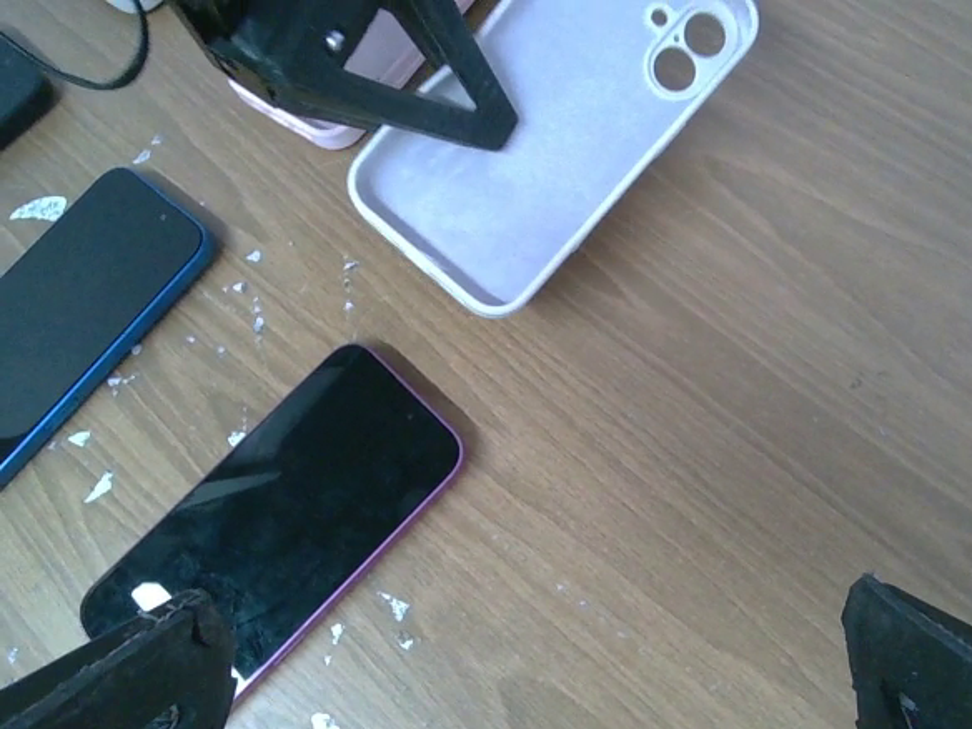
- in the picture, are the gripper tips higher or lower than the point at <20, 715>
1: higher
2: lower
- 1
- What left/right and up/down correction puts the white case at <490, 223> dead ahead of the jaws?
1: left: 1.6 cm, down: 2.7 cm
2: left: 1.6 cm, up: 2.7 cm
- 2
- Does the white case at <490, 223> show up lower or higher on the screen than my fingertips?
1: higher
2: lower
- 1
